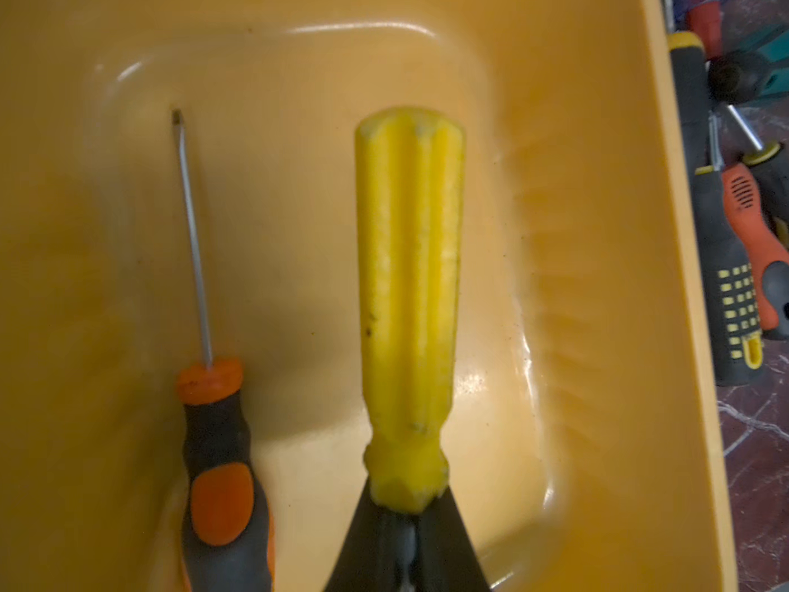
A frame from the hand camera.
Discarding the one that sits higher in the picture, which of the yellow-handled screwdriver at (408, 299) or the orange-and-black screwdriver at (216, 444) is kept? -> The orange-and-black screwdriver
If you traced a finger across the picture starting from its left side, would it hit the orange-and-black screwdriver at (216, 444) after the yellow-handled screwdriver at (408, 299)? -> No
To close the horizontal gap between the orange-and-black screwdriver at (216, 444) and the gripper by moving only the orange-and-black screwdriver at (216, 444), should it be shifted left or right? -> Right
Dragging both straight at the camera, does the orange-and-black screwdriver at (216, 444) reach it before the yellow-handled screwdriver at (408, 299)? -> No
